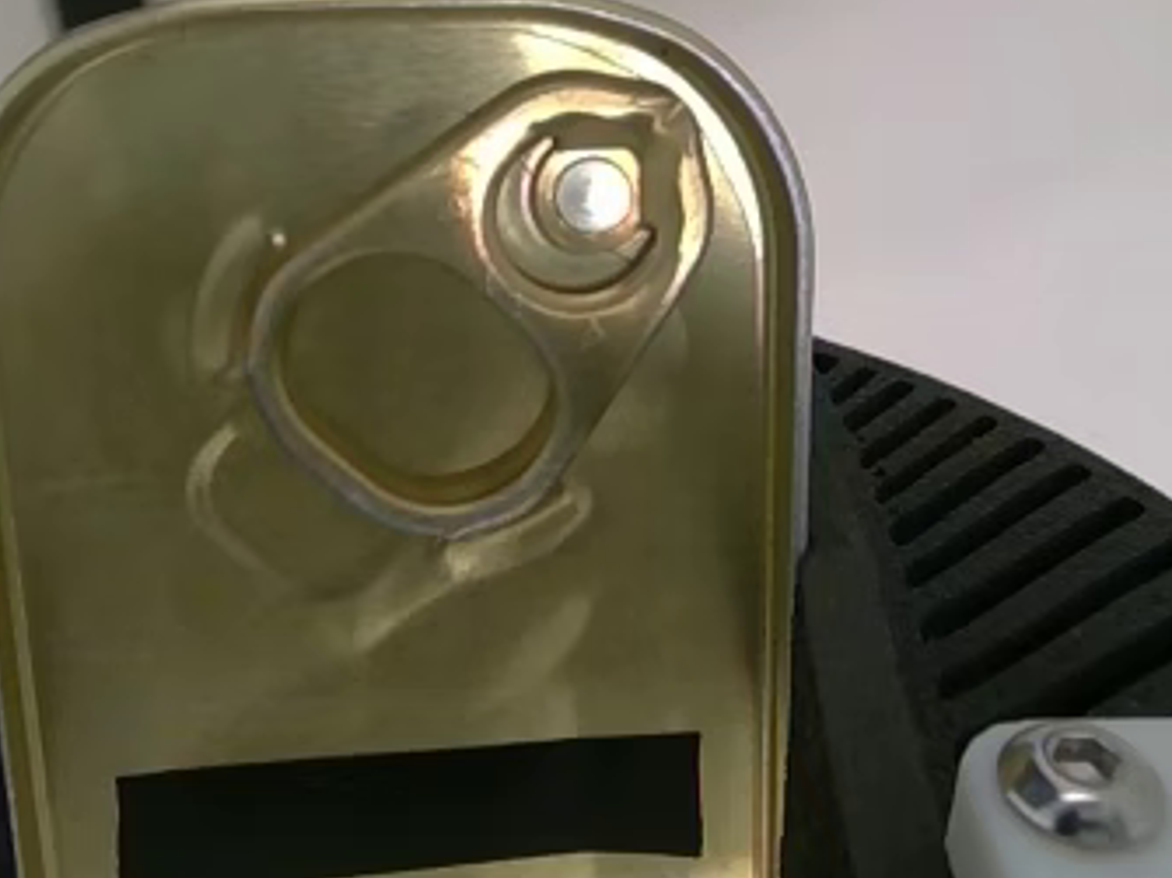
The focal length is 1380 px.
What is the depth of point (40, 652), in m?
0.087
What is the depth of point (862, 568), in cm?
8.7
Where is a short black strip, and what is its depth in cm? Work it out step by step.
Position in the image: (411, 820)
Edge pixels: (118, 838), (696, 790)
Size in the image = √((696 - 118)² + (838 - 790)²) = 580 px
True size ≈ 3.8 cm
Depth = focal length × true size / size in the image = 1380 × 3.8 / 580 = 9.0 cm
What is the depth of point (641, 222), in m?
0.086
